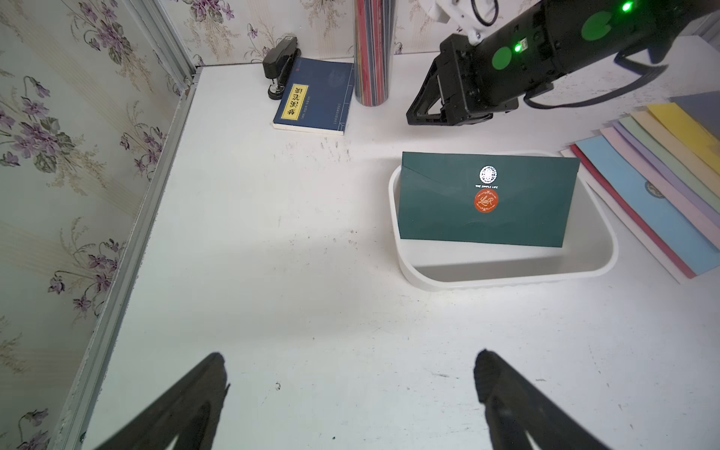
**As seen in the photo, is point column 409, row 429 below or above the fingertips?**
below

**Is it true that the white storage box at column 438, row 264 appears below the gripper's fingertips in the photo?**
no

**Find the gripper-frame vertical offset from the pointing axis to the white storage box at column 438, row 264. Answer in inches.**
4.3 in down

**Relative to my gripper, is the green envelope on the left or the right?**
right

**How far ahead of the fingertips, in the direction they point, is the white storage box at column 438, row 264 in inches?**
~8.3 in

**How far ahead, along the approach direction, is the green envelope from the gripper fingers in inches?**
~8.8 in

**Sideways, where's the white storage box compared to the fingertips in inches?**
4.3 in right

